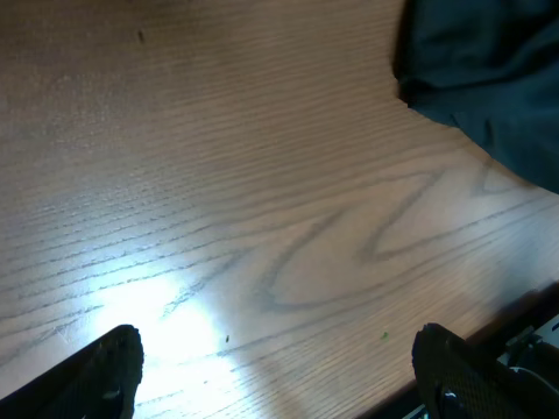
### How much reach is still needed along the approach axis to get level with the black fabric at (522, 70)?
243 mm forward.

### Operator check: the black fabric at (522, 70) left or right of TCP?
Confirmed: right.

